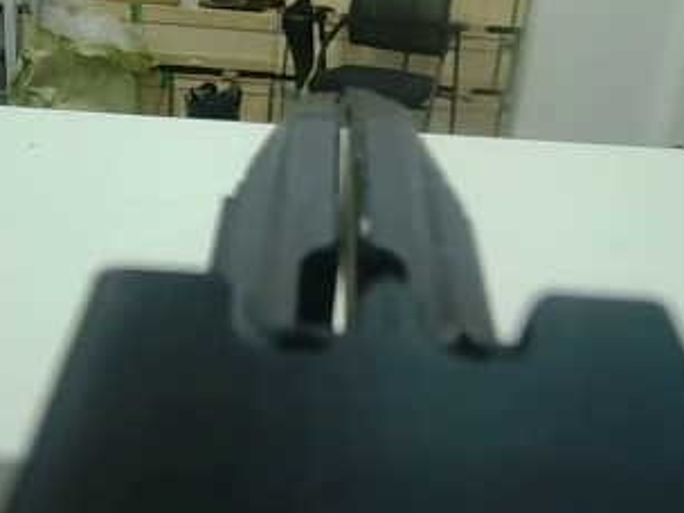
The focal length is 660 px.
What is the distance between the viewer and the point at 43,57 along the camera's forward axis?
1.965 metres

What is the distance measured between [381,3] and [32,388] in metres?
2.449

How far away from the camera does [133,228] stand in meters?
0.358

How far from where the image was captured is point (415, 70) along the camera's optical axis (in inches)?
100.33

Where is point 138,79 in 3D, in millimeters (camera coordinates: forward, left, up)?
(2076, 657, 567)

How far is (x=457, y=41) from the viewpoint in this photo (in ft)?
9.039

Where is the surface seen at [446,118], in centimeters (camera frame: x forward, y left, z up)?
(289.8, -46.6, 61.4)

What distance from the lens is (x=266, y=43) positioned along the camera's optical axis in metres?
2.567

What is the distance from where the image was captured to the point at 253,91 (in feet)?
8.649

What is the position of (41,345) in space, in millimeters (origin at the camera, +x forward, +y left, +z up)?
(267, 118, -34)

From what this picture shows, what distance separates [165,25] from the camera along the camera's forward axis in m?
2.527

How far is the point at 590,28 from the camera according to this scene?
8.261ft

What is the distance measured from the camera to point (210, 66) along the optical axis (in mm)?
2589
